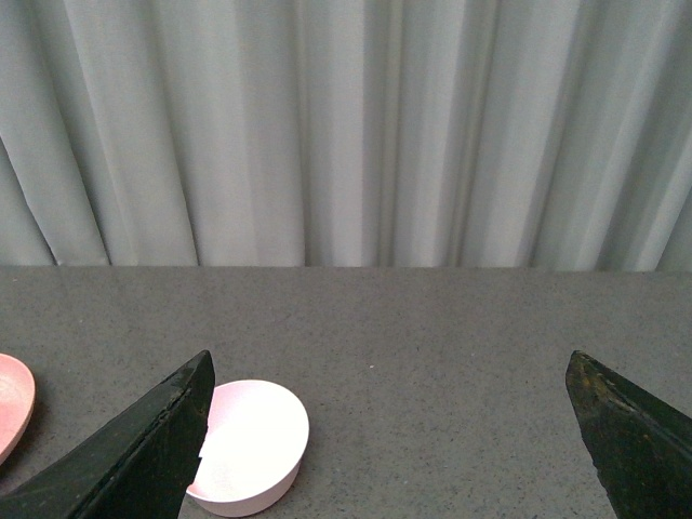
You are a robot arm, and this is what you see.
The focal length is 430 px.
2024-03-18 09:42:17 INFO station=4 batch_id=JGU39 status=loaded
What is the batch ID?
JGU39
Depth comparison between pixel (188,482) and pixel (343,131): which is farther? Reply in plain English.
It would be pixel (343,131).
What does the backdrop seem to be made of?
It seems to be made of draped fabric.
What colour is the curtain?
Light grey
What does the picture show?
Two pink, bowl-like containers sit on a dark grey surface in front of a pale curtain, with two dark gripper fingers reaching in from the bottom corners.
what is distance between pixel (25,225) and the bowl near (251,446)
[centimeters] Reply in plain English.
Straight line: 53.9 centimeters.
Depth estimate for the bowl near (251,446), please. [centimeters] Reply in plain English.
About 41.3 centimeters.
